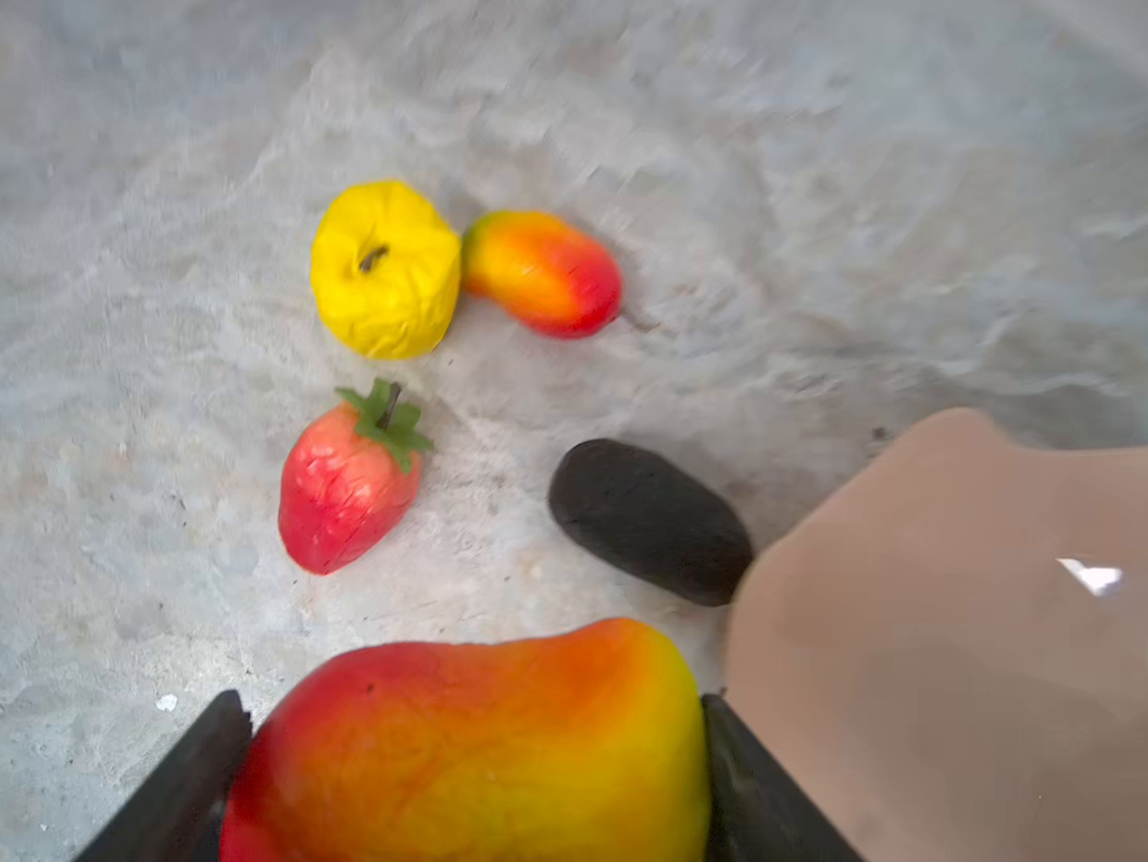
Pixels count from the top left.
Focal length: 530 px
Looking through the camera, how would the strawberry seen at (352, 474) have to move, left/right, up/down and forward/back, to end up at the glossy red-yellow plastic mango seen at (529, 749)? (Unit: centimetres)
right by 6.3, down by 1.8 and back by 14.5
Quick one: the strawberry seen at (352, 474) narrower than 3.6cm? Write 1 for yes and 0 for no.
0
